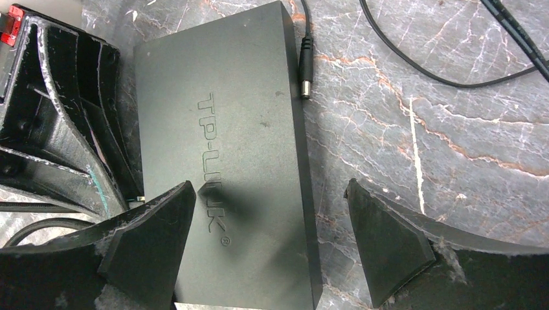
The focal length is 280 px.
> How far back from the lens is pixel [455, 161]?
13.8 centimeters
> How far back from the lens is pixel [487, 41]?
13.4 centimeters
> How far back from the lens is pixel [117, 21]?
21.5 centimeters
